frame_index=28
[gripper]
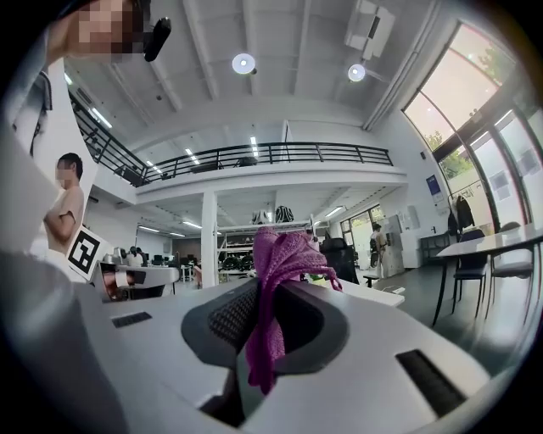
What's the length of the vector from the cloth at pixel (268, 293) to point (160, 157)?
23.2 feet
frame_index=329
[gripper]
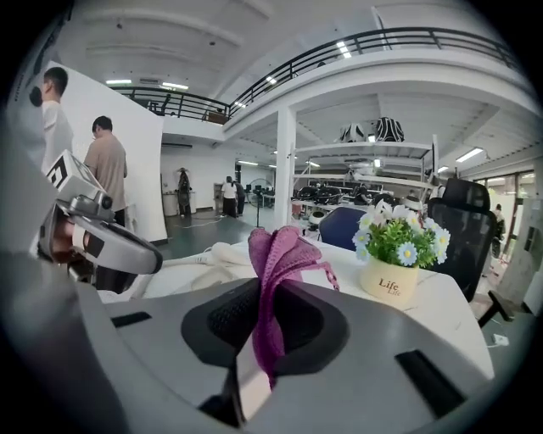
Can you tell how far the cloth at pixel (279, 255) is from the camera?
0.3 feet
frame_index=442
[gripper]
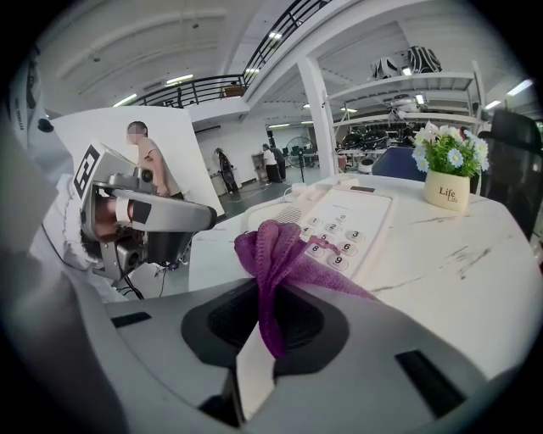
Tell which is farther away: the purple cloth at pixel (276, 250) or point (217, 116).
point (217, 116)
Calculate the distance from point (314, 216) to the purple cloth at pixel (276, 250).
0.3 feet
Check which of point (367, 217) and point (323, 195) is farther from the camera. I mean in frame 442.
point (323, 195)
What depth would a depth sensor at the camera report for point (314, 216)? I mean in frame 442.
0.6 feet
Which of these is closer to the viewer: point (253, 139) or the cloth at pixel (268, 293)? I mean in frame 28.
the cloth at pixel (268, 293)
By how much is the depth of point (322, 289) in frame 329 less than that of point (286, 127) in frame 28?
12.5 feet
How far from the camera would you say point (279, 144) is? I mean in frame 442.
15.9 feet
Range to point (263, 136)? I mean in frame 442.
15.1 feet
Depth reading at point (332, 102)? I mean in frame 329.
5.5 feet
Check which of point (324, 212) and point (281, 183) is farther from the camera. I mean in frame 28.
point (324, 212)
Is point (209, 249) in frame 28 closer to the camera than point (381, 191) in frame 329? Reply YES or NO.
YES
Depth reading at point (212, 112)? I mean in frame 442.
9.3 feet
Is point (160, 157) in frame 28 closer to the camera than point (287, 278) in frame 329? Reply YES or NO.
NO
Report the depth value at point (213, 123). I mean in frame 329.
10.5 feet
